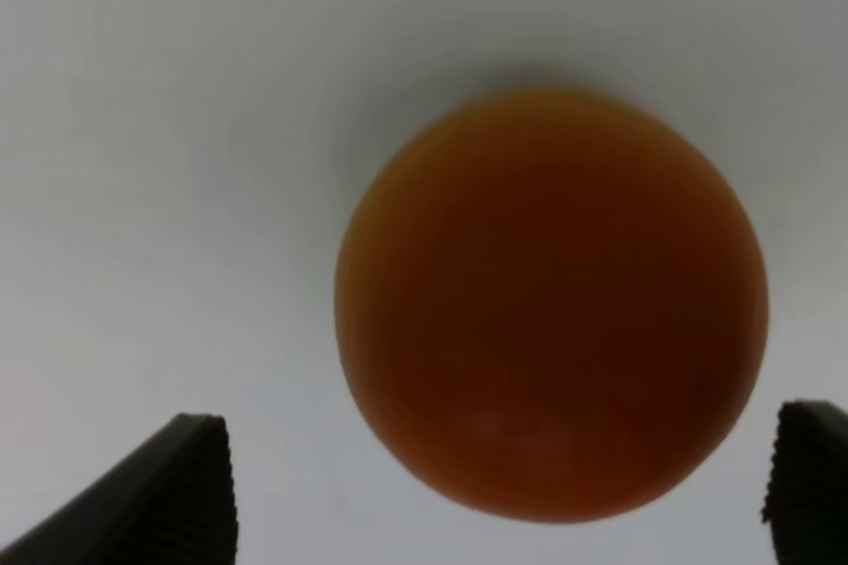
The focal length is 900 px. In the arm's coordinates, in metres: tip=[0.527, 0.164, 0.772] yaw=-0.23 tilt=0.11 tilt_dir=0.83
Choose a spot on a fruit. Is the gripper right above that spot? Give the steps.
Fruit: at (552, 315)
Going straight down, the gripper lands at: (506, 432)
Gap right in the picture ≈ 0.006 m
Gap up in the picture ≈ 0.020 m
Picture right, in the arm's axes = (cos(yaw), sin(yaw)) = (cos(-0.23), sin(-0.23)) = (0.974, -0.228)
Picture up, in the arm's axes = (-sin(yaw), cos(yaw)) = (0.228, 0.974)
Move = gap right × picture right + gap up × picture up = 0.006 × (0.974, -0.228) + 0.020 × (0.228, 0.974) = (0.010, 0.018) m
New position = tip + move = (0.527, 0.164) + (0.010, 0.018) = (0.537, 0.182) m
Length of the move = √(0.010² + 0.018²) = 0.021 m
Lined up (within 0.02 m)? 0.021 ≥ 0.02, so no
